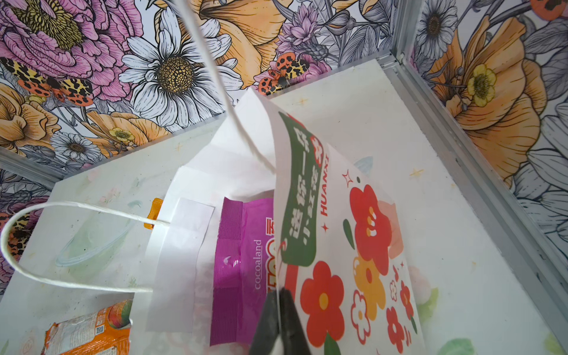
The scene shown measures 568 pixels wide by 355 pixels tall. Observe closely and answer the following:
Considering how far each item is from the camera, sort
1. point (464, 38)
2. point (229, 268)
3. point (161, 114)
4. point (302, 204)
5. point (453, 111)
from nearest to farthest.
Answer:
point (302, 204) → point (229, 268) → point (464, 38) → point (453, 111) → point (161, 114)

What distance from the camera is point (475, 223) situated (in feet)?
0.99

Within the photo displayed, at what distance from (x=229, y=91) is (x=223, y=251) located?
49.4cm

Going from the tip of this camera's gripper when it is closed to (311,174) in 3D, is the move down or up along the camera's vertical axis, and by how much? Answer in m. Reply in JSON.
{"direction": "up", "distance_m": 0.057}

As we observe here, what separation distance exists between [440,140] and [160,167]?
0.69 meters

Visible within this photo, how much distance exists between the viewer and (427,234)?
0.32m

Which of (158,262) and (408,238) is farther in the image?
(408,238)

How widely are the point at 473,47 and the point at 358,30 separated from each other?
0.24 m

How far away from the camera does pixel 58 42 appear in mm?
429

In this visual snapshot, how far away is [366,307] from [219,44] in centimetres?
55.5

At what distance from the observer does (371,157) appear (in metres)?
0.40

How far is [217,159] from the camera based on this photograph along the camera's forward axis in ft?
0.64

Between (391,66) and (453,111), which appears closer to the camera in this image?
(453,111)

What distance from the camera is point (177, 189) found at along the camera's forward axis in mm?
219

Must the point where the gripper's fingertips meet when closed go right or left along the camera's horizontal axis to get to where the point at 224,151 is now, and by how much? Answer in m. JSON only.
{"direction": "left", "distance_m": 0.051}

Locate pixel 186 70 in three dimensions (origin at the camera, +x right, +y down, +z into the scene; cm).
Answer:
(-23.8, -27.5, 51.1)

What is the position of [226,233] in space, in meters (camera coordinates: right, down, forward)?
(-0.055, 0.047, 0.209)

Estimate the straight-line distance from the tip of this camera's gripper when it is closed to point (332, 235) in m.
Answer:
0.06

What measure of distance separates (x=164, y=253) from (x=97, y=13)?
497 millimetres

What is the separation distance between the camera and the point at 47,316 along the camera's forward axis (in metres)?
0.45

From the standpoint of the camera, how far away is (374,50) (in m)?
0.54

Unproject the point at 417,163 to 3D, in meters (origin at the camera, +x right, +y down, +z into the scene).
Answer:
(0.260, -0.039, 0.371)

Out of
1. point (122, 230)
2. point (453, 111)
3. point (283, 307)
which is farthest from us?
point (122, 230)

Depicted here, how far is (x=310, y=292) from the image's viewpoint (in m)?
0.11

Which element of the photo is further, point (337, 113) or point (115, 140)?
point (115, 140)

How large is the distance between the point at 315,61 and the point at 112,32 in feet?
1.54

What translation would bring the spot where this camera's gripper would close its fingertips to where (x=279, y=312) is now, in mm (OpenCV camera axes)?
(0, -5, -19)
